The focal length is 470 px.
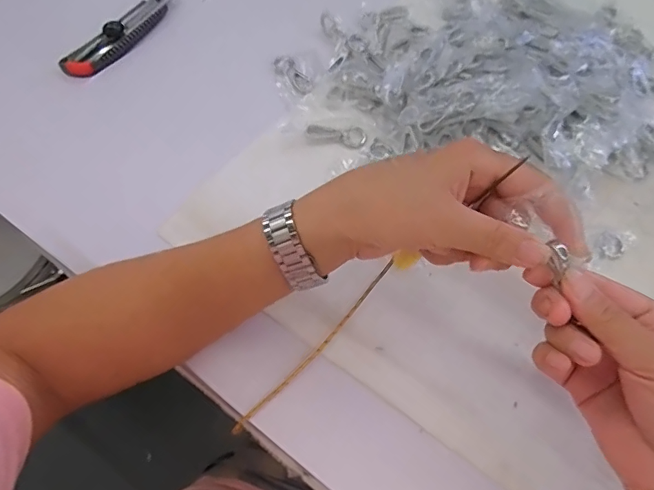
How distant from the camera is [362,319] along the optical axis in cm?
36.7

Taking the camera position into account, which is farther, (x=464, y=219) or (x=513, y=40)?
(x=513, y=40)

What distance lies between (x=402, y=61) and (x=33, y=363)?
40.8 centimetres

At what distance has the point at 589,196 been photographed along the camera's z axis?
0.416m

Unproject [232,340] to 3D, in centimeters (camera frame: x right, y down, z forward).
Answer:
(-7.5, 7.7, 38.4)

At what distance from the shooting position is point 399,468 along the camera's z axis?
0.367m

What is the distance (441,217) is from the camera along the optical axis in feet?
0.932

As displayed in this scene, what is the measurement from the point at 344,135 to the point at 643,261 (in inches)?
11.31

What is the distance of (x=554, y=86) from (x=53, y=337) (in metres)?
0.431

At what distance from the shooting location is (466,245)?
0.283 metres

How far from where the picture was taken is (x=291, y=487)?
0.485 m

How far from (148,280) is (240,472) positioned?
0.283 m

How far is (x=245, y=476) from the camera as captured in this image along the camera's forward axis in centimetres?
49.1

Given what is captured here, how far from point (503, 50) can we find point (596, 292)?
0.277 metres

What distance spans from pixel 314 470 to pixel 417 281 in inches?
6.67

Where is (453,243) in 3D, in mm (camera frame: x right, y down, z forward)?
(77, -1, 284)

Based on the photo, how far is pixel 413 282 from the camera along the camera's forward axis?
1.218ft

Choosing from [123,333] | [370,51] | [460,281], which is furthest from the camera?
[370,51]

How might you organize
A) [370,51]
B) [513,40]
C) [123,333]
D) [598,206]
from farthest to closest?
[370,51]
[513,40]
[598,206]
[123,333]

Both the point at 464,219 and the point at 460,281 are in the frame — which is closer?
the point at 464,219

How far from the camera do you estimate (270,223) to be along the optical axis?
30.3cm

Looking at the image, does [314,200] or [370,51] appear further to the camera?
[370,51]

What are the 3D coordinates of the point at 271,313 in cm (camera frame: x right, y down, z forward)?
(-4.6, 5.6, 38.9)
